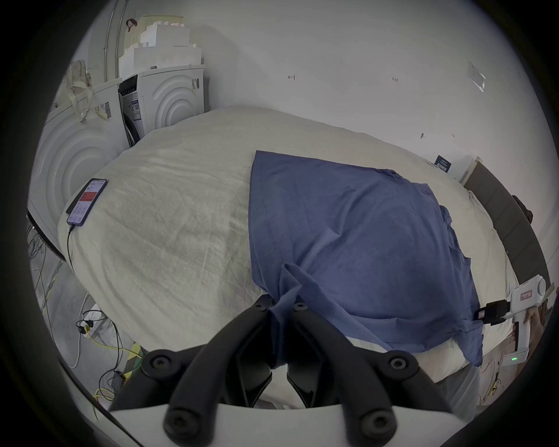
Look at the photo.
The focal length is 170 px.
<question>What's the camera depth reading for the shirt at (347, 235)?
A) 883 millimetres
B) 487 millimetres
C) 148 millimetres
D) 269 millimetres</question>
<answer>D</answer>
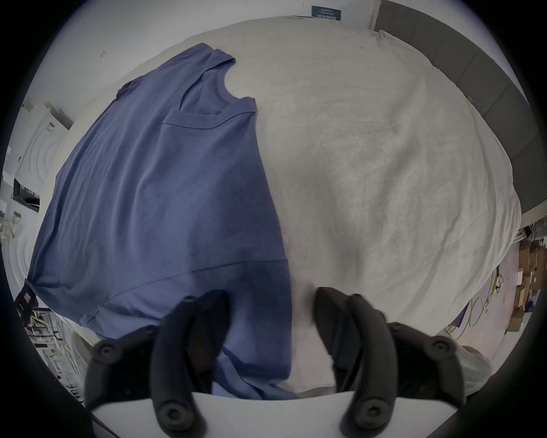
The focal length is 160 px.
<question>What's the camera depth reading for the point at (283, 336)?
A) 98 millimetres
B) 281 millimetres
C) 165 millimetres
D) 57 millimetres</question>
<answer>A</answer>
